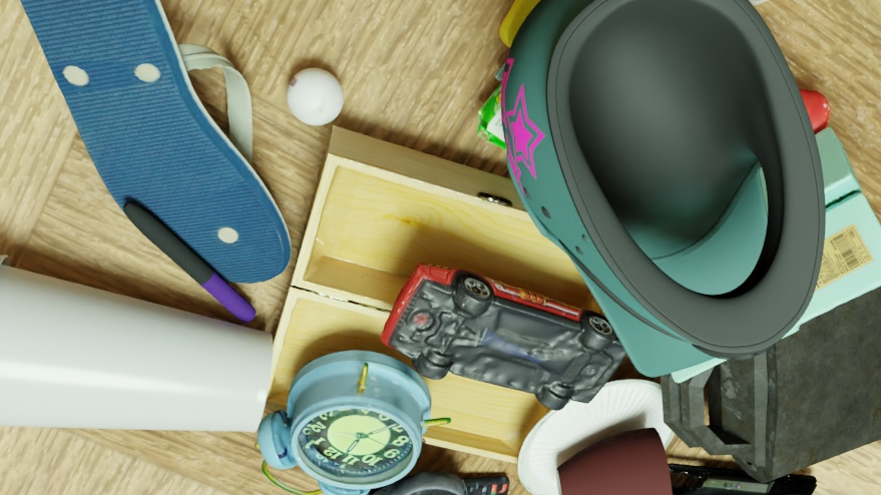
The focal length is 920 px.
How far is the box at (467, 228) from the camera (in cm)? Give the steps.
Endpoints: (306, 228), (595, 308)
Actual span ≈ 24.2 cm
Span in pixels = √((595 − 306)² + (308 − 228)²) = 300 px
Distance from the camera = focal length × actual span ÷ span in pixels = 920 × 24.2 ÷ 300 = 74.2 cm
